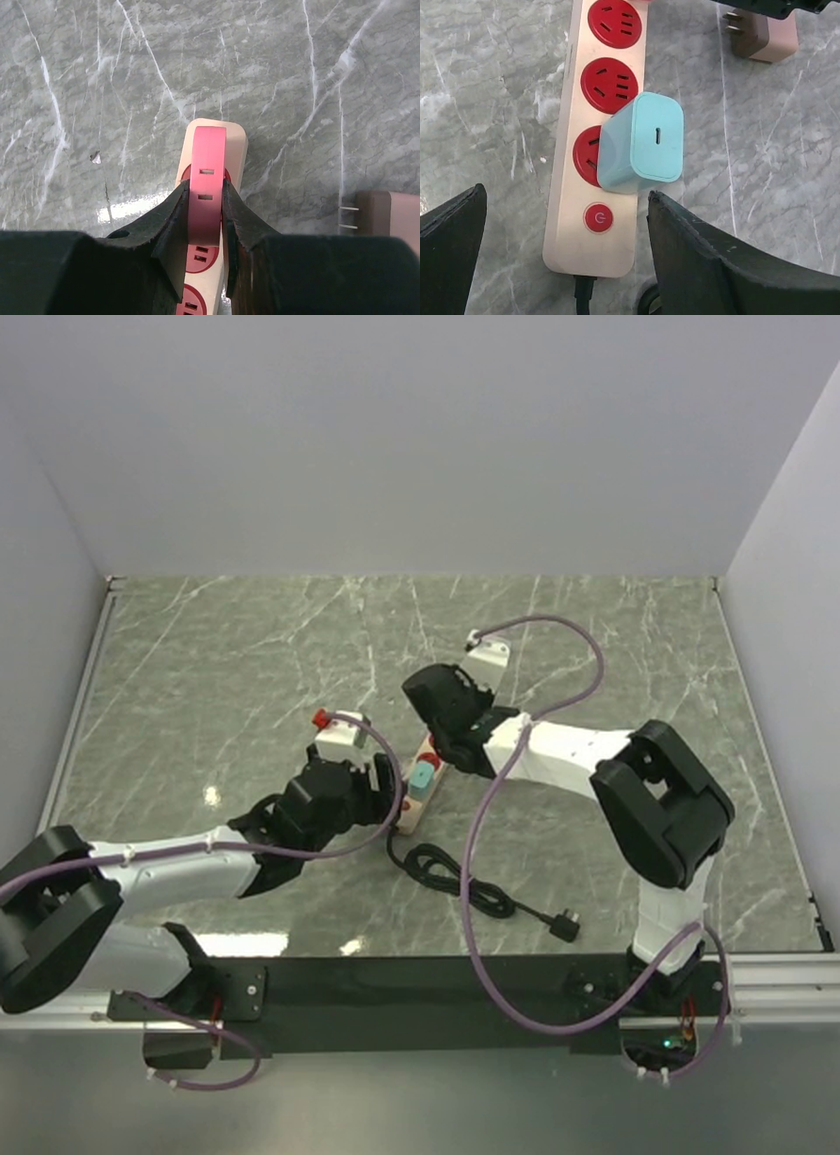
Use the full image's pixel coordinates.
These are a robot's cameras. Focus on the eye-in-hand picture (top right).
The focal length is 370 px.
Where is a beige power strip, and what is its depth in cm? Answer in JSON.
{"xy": [568, 236], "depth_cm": 19.1}
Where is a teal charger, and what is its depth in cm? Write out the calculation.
Pixel: (643, 144)
Endpoints: (639, 188), (642, 92)
Size in the image = sqrt((642 - 639)^2 + (188 - 92)^2) = 96 px
Actual size ≈ 4.5 cm
Depth = focal length * actual size / size in the image = 370 * 4.5 / 96 = 17.3 cm
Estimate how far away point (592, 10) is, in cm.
23.2
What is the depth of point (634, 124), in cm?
16.7
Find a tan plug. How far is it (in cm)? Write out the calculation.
Pixel: (766, 37)
Endpoints: (730, 34), (797, 38)
Size in the image = sqrt((797 - 730)^2 + (38 - 34)^2) = 67 px
Actual size ≈ 5.1 cm
Depth = focal length * actual size / size in the image = 370 * 5.1 / 67 = 28.2 cm
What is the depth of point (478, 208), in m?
0.14
